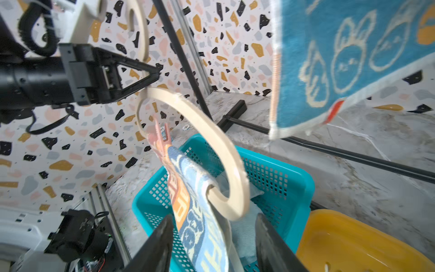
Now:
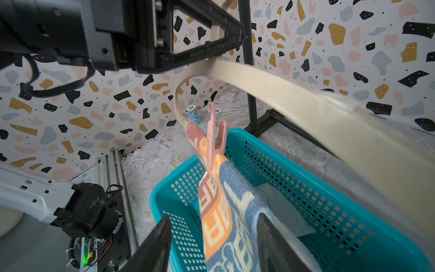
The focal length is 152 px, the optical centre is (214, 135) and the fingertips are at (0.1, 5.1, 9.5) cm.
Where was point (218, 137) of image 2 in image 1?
[166, 134]
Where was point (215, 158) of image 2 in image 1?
[165, 148]
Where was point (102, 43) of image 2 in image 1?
[81, 93]
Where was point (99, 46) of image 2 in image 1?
[79, 94]
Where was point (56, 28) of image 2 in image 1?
[52, 90]
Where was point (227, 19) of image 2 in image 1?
[146, 66]
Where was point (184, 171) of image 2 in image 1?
[159, 177]
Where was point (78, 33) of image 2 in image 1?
[65, 89]
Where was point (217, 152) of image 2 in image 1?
[165, 143]
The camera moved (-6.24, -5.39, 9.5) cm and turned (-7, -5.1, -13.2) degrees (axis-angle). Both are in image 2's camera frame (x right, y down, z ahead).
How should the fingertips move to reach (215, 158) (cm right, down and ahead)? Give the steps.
Match in image 1: (165, 148)
Lens distortion: small
Without the rotation = (165, 148) rotated by (7, 5.1, 13.2) degrees = (180, 120)
Parallax in y = 120 - 158 = -38 px
Pixels from centre = 120 - 135 = -15 px
Depth = (focal length * move down - pixels from centre * move ahead) / parallax = (152 * (-5.39) - (-15) * 9.5) / (-38) = (-819.28 - (-142.5)) / (-38) = -676.78 / (-38) = 17.8 cm
Right of the camera = (x - centre x) * depth / focal length = (215 - 214) * 17.8 / 152 = 0.1 cm
Down from the camera = (y - centre y) * depth / focal length = (158 - 135) * 17.8 / 152 = 2.7 cm
Offset = (right, down, depth) - fingertips = (0.1, 2.7, 17.8) - (0.1, 5.1, 9.5) = (0.0, -2.4, 8.3) cm
Between the fingers? no
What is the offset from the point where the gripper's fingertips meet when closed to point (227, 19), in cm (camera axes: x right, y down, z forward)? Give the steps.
Match in image 1: (146, 66)
Lens distortion: small
Without the rotation = (146, 66) rotated by (7, 5.1, 13.2) degrees = (177, 32)
Parallax in x = 177 - 227 = -50 px
Pixels from centre = 177 - 214 = -37 px
Depth = (focal length * move right - pixels from centre * move ahead) / parallax = (152 * (-6.24) - (-37) * 9.5) / (-50) = (-948.48 - (-351.5)) / (-50) = -596.98 / (-50) = 11.9 cm
Right of the camera: about 1.0 cm
Down from the camera: about -8.4 cm
Offset = (right, down, depth) - fingertips = (1.0, -8.4, 11.9) - (0.1, 5.1, 9.5) = (0.9, -13.5, 2.4) cm
Between the fingers? no
